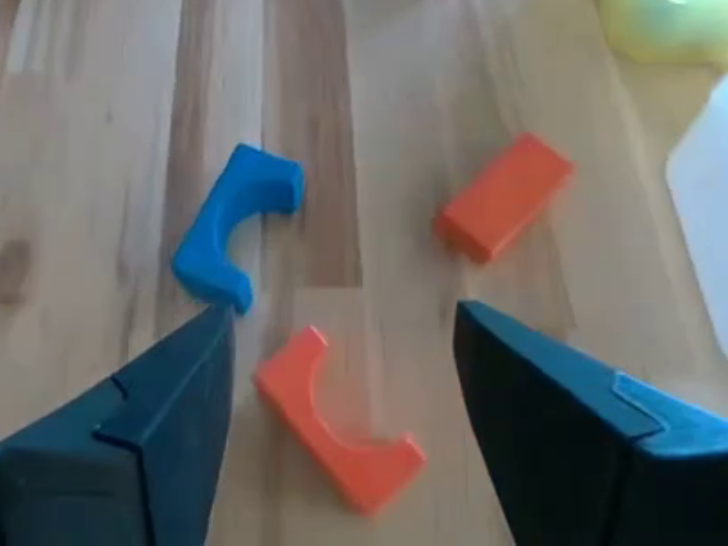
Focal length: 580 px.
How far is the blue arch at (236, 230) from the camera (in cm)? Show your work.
Real span ≈ 6.7 cm
Edges: (201, 301), (274, 155)
Apparent span = sqrt((274 - 201)^2 + (301 - 155)^2) = 163 px
Distance = focal length * real span / apparent span = 580 * 6.7 / 163 = 23.8 cm
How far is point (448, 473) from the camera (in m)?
0.219
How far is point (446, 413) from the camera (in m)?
0.229
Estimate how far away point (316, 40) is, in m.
0.307
